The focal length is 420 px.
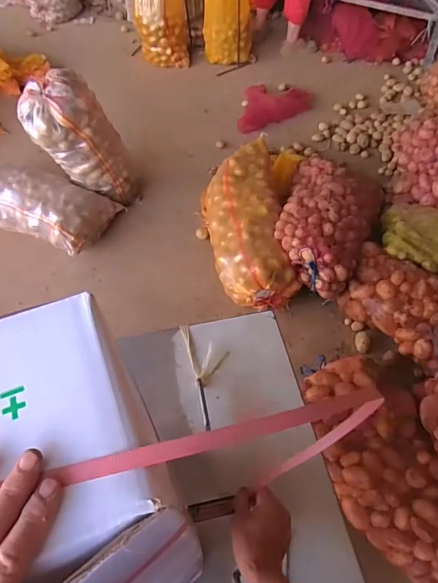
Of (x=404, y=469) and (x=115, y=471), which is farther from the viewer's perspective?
(x=404, y=469)

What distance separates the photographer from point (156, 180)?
2.163 m

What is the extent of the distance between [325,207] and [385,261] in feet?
1.017

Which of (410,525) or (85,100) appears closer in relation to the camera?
(410,525)

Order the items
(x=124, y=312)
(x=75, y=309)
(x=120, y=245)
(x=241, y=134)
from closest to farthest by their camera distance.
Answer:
1. (x=75, y=309)
2. (x=124, y=312)
3. (x=120, y=245)
4. (x=241, y=134)

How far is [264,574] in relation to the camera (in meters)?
0.448

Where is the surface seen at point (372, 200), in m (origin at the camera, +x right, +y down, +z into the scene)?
(0.701, -0.415, 1.916)

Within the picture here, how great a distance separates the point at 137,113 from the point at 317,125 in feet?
3.539

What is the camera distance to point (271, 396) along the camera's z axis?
686 millimetres

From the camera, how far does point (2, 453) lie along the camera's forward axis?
0.258m

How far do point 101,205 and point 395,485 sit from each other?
5.047 ft

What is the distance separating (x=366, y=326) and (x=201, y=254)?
754mm

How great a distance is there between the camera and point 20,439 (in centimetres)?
26.5

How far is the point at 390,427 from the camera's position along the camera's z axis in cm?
121.5

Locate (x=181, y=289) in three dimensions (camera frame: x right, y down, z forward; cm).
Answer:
(-16.1, -0.7, 179.0)

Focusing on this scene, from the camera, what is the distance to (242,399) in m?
0.690

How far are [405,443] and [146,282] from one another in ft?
3.742

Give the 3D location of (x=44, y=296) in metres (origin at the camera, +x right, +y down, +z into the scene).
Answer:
(-0.714, 0.023, 1.720)

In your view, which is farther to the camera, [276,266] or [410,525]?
[276,266]

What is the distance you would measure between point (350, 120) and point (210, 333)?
6.843 feet

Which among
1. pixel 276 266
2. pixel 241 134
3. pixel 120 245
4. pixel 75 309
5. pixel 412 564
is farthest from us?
pixel 241 134

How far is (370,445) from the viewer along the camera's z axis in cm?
116.7

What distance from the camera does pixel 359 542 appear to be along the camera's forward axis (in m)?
1.141
